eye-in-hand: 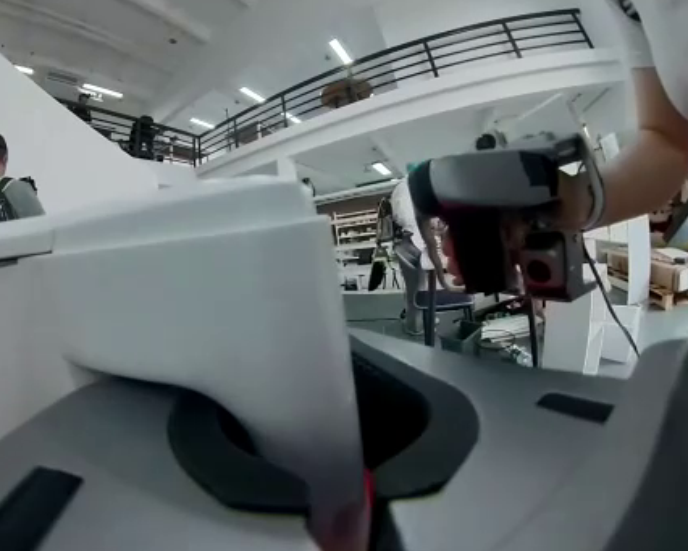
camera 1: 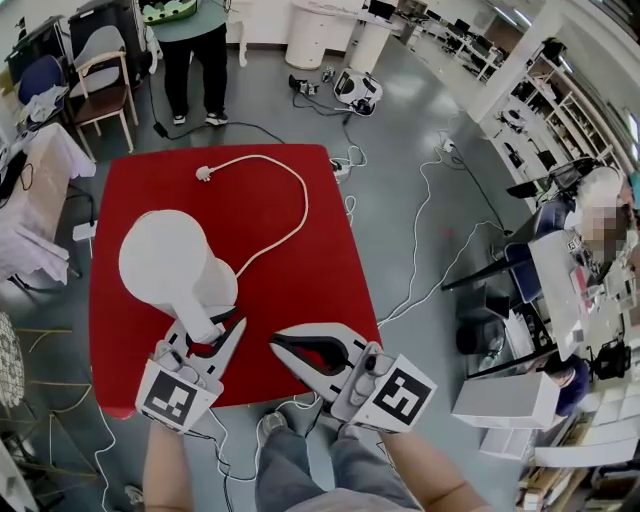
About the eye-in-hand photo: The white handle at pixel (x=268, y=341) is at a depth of 0.06 m.
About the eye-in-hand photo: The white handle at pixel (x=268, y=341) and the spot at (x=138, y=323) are 0.04 m apart.
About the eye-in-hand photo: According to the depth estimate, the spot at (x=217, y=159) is 3.83 m from the camera.
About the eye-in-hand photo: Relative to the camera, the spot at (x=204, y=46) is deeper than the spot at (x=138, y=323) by 2.90 m.
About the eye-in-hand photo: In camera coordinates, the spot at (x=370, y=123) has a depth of 3.12 m.
